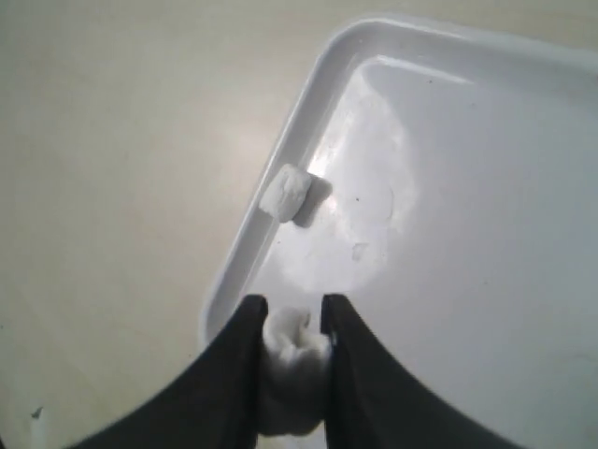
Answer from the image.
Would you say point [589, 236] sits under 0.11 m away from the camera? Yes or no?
no
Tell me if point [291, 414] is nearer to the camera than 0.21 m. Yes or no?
yes
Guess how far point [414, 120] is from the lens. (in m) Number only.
0.202
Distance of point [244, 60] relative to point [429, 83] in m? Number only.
0.119
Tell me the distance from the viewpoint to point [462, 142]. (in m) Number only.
0.188
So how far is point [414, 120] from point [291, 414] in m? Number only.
0.144
